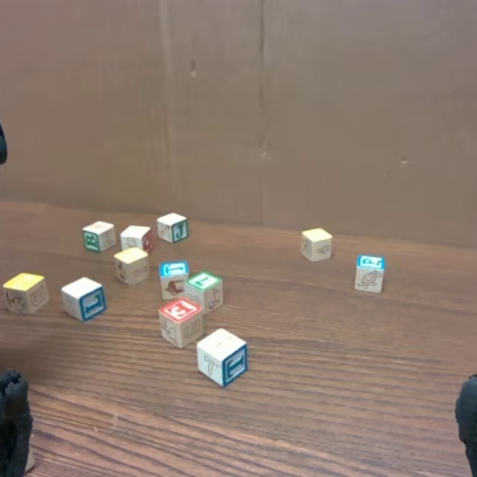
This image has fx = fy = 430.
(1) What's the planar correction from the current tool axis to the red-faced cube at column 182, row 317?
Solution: left: 0.067 m; down: 0.160 m
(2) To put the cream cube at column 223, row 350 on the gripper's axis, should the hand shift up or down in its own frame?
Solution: down
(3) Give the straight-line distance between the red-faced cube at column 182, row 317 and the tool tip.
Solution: 0.308 m
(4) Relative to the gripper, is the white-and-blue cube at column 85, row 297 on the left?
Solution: yes
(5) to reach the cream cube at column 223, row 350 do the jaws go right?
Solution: no
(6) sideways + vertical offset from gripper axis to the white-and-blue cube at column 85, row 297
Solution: left: 0.171 m; down: 0.164 m
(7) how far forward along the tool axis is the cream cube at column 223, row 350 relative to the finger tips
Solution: 0.209 m
